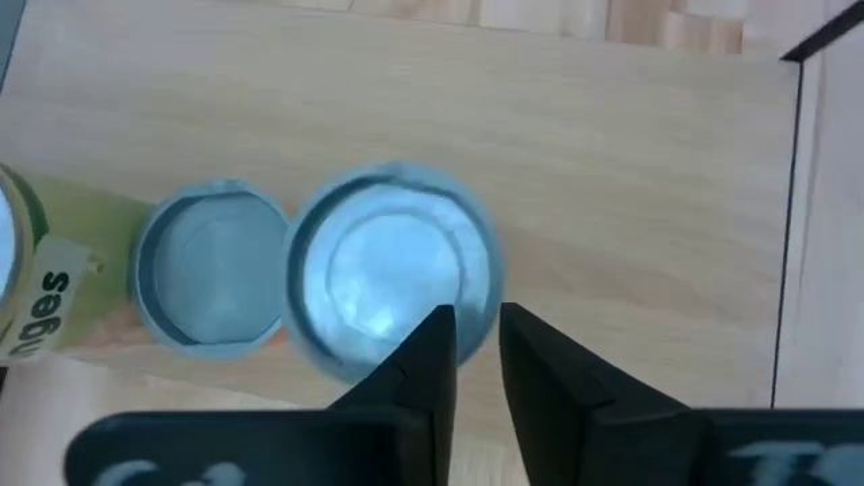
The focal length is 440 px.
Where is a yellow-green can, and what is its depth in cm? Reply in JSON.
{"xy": [70, 224], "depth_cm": 13.7}
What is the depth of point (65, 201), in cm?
13.9
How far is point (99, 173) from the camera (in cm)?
22.2
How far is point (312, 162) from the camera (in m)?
0.214
